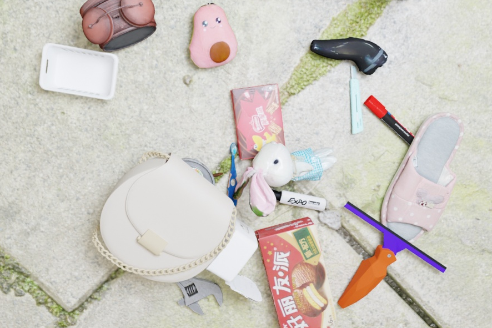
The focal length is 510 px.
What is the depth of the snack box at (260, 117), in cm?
95.7
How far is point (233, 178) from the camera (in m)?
0.97
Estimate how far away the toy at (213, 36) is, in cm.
91.0
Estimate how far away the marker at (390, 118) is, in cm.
97.9
